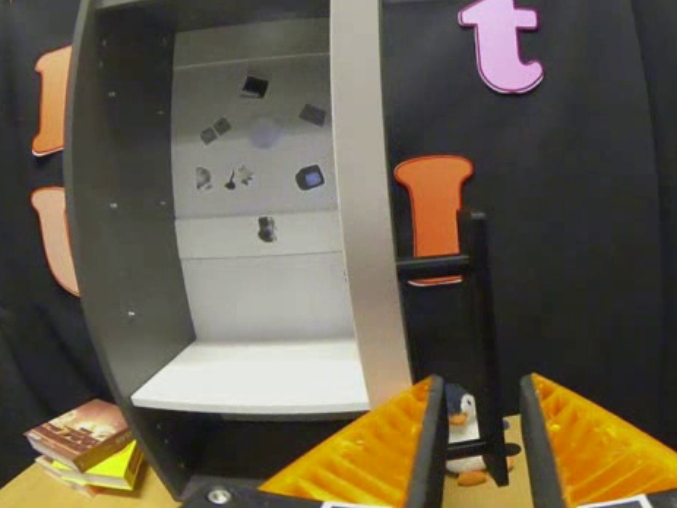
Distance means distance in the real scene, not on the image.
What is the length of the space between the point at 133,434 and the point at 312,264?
41.8 centimetres

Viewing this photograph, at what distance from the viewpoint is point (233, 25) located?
2.447ft

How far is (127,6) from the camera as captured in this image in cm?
48.6

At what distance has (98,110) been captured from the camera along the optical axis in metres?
0.527

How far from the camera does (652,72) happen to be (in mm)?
872

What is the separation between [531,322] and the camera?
3.287 feet

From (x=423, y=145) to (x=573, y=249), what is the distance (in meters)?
0.428

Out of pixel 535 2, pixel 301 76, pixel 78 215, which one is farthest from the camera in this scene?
pixel 535 2

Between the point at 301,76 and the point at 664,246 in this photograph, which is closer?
the point at 301,76

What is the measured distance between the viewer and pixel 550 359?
1.005m

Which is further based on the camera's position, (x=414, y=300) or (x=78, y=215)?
(x=414, y=300)

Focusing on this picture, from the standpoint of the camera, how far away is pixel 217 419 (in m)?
0.825

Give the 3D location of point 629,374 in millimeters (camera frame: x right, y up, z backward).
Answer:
(673, -368, -983)

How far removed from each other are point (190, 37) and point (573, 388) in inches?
46.26

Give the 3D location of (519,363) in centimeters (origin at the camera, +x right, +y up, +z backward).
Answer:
(39.4, -29.9, -101.8)

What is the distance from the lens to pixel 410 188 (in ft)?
3.312

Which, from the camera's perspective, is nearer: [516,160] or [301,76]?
[301,76]

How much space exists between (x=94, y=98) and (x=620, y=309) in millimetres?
1118

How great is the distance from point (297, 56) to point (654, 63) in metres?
0.835

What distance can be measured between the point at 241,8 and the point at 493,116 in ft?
1.999

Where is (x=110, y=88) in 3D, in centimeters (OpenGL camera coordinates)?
(-31.8, 22.3, -54.9)

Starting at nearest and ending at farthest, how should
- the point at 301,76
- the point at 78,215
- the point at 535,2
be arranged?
1. the point at 78,215
2. the point at 301,76
3. the point at 535,2

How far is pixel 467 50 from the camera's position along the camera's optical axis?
93.7 centimetres
